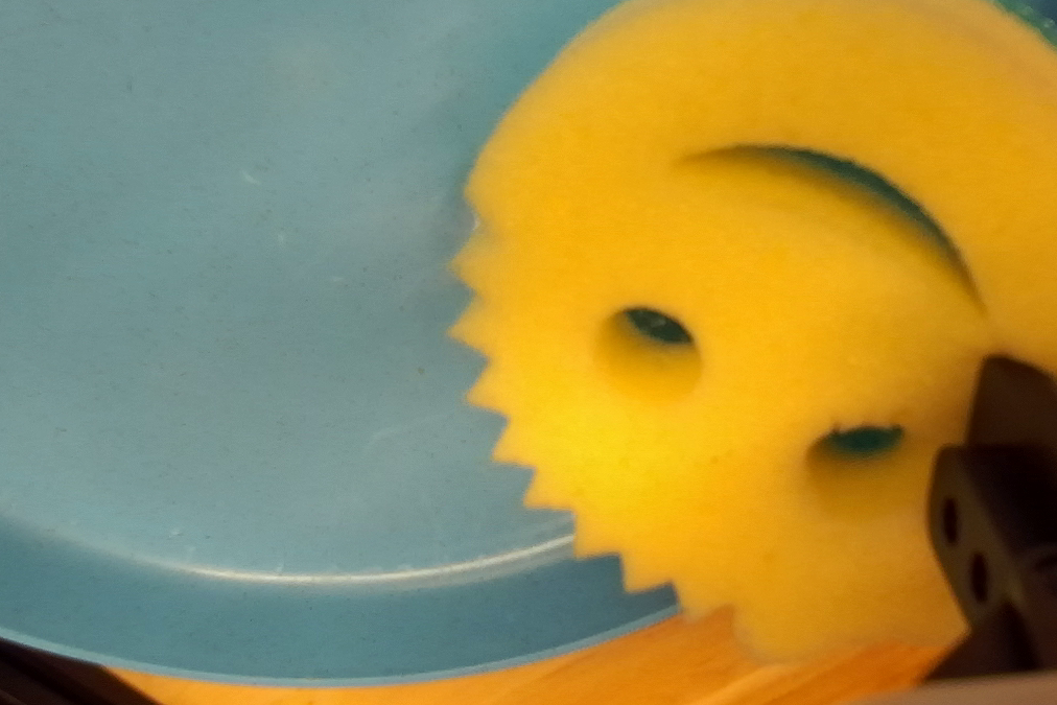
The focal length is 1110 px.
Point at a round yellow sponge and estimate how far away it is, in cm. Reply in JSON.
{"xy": [860, 108], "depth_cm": 13.1}
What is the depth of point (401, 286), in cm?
20.2
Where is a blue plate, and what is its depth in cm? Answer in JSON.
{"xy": [127, 276], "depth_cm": 19.5}
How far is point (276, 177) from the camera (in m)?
0.187
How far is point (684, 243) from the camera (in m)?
0.145
